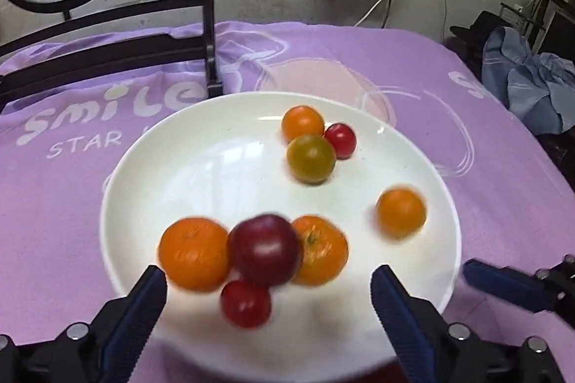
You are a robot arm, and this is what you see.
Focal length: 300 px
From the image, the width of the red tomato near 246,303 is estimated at 2.7cm.
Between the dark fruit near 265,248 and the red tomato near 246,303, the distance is 3.4cm.
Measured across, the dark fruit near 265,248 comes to 3.7cm.
